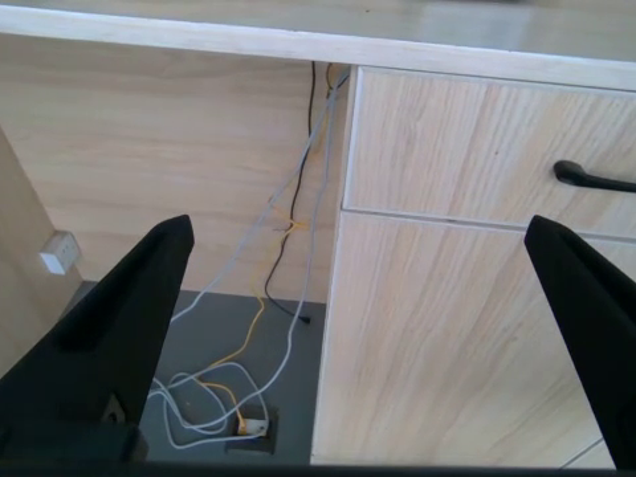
Comparing pixel <410, 440> with pixel <561, 380>, the nearer to the camera is pixel <561, 380>.
Measured from the camera, pixel <333, 277> is 47 cm away.
As far as I can tell, pixel <56, 211> is 122 cm from the camera.
The direct distance between pixel <56, 211> and pixel <151, 158> works out to 38 cm.
Depth-wise, of pixel <403, 104> and pixel <459, 288>, the nearer is pixel <403, 104>.
A straight line from pixel <459, 288> to pixel <410, 440> would be 43 cm long.
Measured in 3D, the distance from pixel <561, 380> to pixel <333, 277> is 34 cm.
